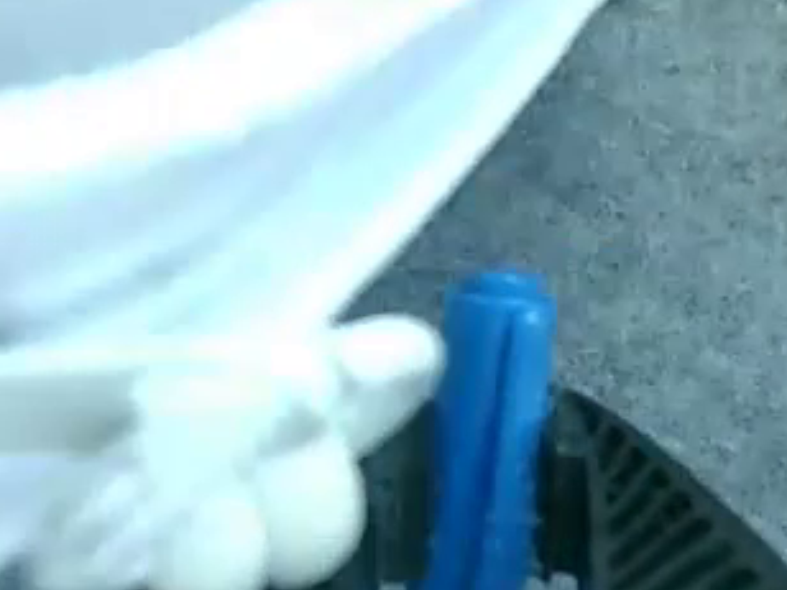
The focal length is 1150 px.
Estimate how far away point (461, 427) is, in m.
0.123
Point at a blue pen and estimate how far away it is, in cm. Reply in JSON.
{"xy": [491, 409], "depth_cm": 12.4}
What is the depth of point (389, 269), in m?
0.276
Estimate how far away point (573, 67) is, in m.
0.280
